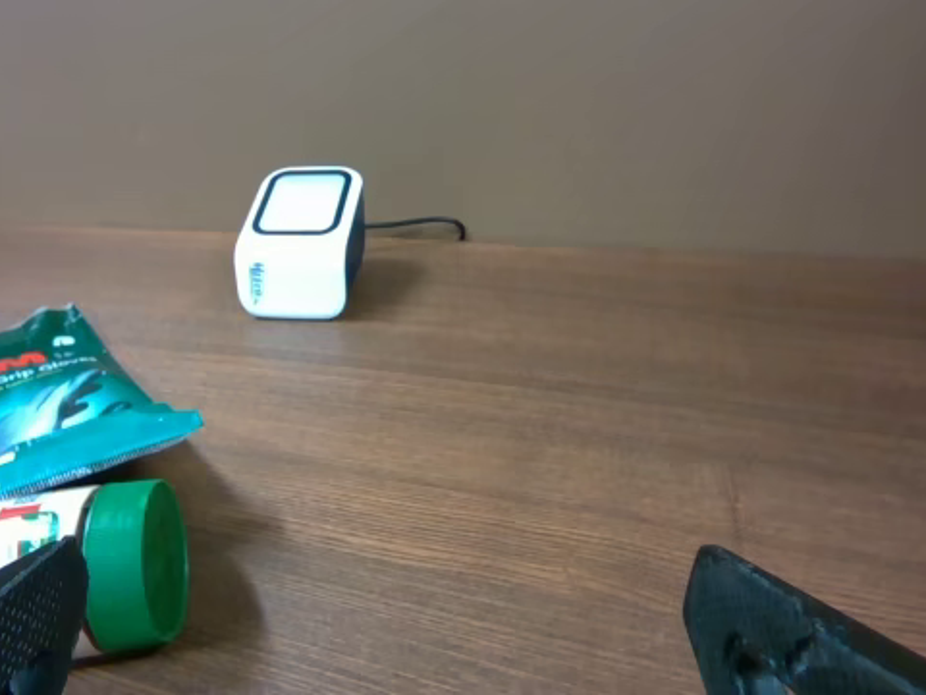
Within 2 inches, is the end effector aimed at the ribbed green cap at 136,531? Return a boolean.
False

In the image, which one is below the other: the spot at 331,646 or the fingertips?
The spot at 331,646

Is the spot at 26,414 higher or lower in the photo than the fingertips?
Higher

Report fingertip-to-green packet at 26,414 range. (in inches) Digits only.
13.3

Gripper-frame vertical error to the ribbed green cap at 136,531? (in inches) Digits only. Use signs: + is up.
-3.6

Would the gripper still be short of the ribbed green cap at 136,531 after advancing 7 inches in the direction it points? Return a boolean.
False

